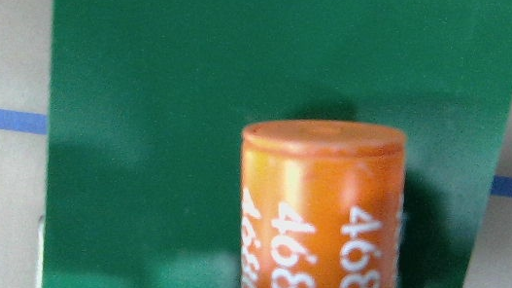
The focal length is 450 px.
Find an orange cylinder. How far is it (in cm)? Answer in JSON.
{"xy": [322, 248], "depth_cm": 11.5}
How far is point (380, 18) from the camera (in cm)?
14.0
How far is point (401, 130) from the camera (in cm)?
14.6
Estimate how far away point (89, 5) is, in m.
0.14
